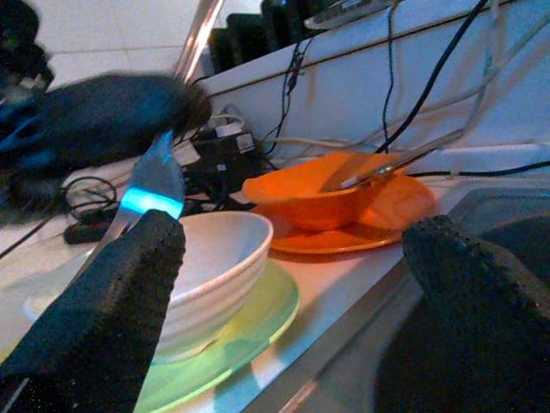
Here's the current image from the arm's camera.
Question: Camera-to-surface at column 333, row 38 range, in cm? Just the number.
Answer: 50.8

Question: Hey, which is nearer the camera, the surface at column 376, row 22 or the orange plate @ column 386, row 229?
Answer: orange plate @ column 386, row 229

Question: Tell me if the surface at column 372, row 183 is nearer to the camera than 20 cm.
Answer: No

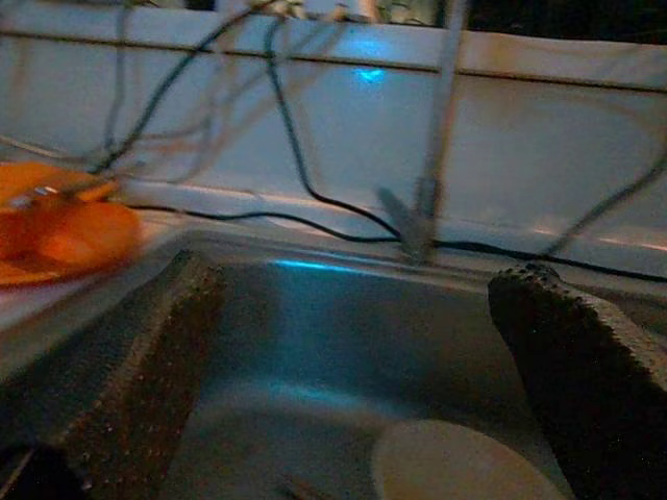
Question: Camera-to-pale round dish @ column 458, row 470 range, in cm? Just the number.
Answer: 36.0

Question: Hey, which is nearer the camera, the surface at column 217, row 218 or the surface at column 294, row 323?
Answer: surface at column 294, row 323

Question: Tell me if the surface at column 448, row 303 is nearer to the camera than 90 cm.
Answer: Yes

